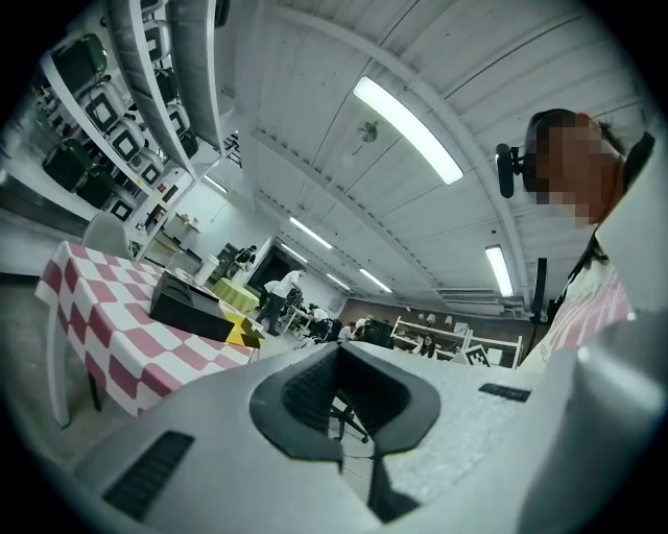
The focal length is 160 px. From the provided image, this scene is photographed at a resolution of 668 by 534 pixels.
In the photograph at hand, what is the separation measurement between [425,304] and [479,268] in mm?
2691

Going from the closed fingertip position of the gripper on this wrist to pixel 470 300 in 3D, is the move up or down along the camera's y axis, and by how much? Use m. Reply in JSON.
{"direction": "down", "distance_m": 0.774}

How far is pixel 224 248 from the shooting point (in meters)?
4.281

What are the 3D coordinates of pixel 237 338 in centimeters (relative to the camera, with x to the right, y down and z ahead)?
(-37.2, 27.6, 51.1)

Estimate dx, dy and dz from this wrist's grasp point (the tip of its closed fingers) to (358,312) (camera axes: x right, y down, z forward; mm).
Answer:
(848, 1691, 5607)

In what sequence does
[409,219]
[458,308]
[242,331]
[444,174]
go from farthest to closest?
[458,308], [409,219], [444,174], [242,331]

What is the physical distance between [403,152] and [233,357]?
7.657ft

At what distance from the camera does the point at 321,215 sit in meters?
3.798

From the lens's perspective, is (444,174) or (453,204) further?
(453,204)

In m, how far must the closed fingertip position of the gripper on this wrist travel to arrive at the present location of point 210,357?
0.474

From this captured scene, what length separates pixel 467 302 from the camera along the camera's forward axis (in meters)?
3.074

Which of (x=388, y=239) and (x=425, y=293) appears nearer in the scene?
(x=388, y=239)

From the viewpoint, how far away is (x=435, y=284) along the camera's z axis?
11.713 feet

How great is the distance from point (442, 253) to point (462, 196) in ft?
4.456

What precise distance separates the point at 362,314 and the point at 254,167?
5.645 meters

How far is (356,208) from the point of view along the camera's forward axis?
9.137ft

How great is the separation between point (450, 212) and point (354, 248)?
2.795 meters

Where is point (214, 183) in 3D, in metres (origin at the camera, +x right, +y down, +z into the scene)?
(-4.021, -2.759, 4.116)

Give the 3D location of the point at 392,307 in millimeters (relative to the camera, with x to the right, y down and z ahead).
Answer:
(2020, 1460, 5273)

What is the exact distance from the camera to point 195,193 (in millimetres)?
3929

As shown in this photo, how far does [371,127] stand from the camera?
119.6cm

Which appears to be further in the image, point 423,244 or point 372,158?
point 423,244

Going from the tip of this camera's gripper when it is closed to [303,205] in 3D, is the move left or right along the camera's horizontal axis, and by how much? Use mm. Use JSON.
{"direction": "left", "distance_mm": 841}

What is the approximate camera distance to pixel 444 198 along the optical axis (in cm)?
178.9

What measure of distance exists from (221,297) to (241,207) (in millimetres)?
4002

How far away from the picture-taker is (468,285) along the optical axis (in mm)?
2955

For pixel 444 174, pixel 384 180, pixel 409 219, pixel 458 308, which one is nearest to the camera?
pixel 444 174
